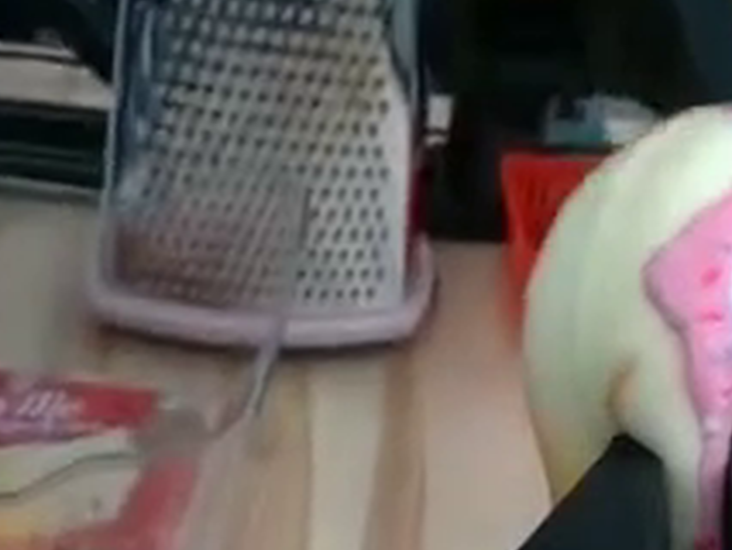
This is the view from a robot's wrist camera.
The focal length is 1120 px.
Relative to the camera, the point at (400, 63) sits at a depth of 0.47 m.
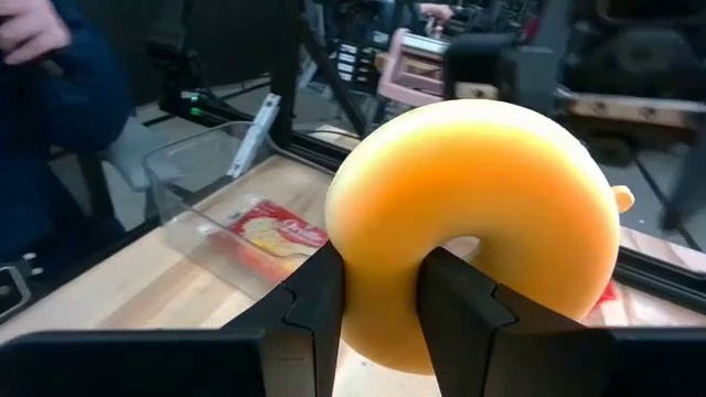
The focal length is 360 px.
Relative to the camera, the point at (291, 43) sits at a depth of 0.56 m.
